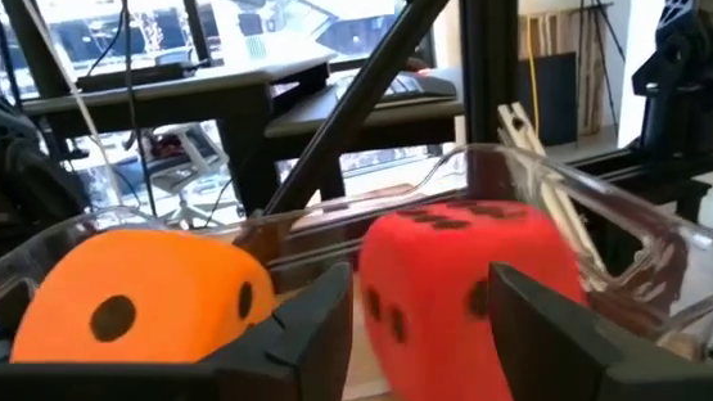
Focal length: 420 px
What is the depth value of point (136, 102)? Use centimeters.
66.0

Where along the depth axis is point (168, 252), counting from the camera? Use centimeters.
17.9

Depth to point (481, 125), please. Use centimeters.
32.7

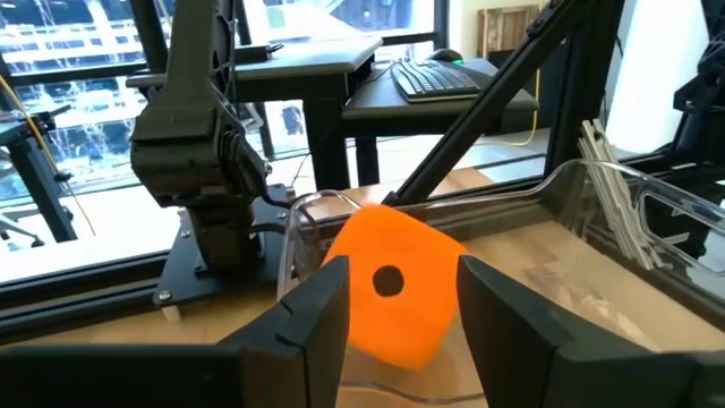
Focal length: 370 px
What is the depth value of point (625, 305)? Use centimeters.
30.9

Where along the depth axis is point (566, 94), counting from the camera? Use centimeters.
36.0

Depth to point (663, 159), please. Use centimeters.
47.7

